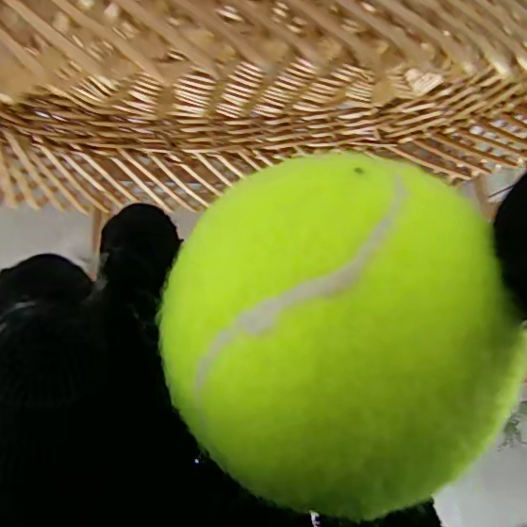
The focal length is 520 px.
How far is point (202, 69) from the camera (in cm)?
13.7
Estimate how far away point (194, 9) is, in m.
0.14
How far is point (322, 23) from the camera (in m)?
0.14
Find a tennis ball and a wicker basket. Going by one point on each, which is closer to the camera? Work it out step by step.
Tennis ball: at (342, 351), depth ≈ 7.5 cm
Wicker basket: at (150, 56), depth ≈ 13.8 cm
Comparison: 7.5 < 13.8
Closer to the camera: tennis ball
